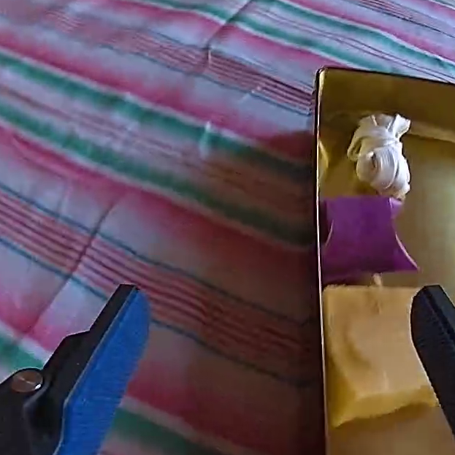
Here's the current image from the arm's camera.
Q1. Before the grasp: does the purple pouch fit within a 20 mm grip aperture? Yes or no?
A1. No.

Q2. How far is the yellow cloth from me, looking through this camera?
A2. Approximately 182 mm.

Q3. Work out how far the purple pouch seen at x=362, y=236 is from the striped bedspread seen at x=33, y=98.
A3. Approximately 248 mm.

